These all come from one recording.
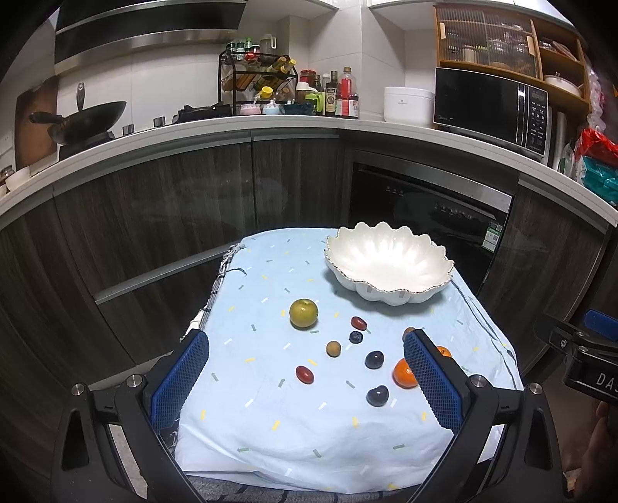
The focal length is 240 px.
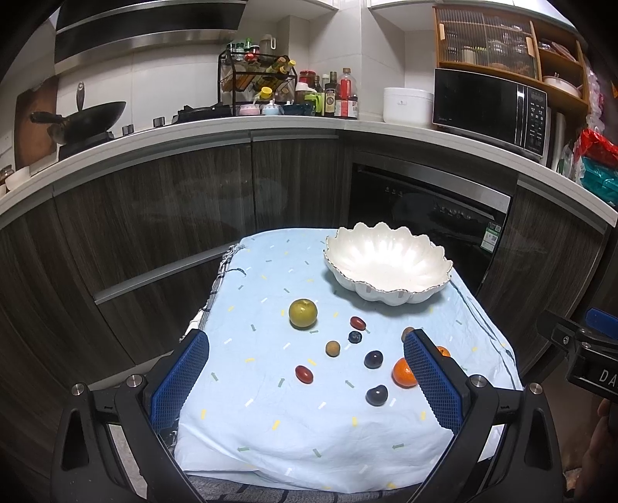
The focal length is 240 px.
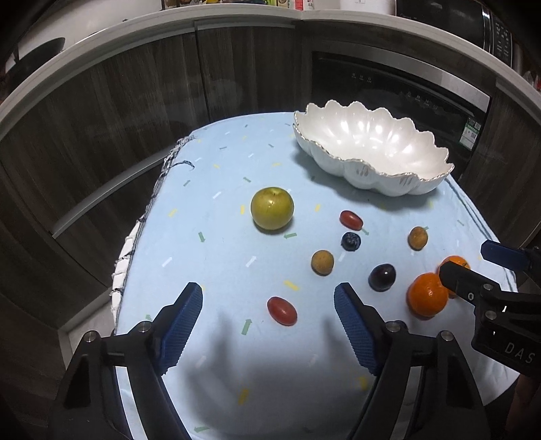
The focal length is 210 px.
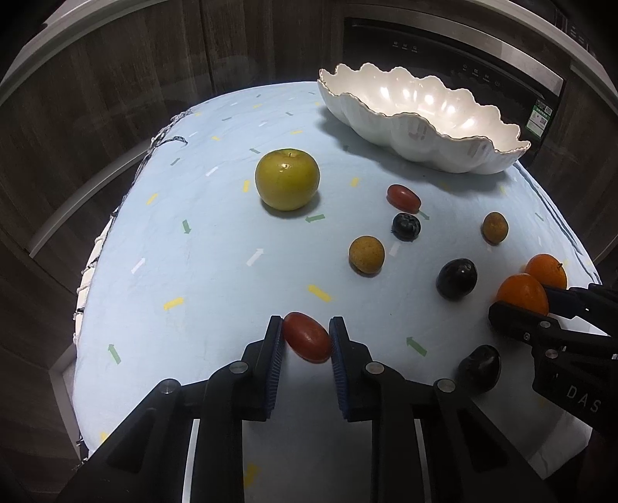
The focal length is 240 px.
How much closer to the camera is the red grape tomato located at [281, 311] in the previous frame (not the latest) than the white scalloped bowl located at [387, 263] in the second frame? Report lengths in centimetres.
38.6 cm
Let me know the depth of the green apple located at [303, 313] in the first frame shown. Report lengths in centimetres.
37.1 cm
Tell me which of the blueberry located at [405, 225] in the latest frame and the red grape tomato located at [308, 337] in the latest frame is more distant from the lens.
The blueberry
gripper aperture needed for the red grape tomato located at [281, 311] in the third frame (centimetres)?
2.0 cm
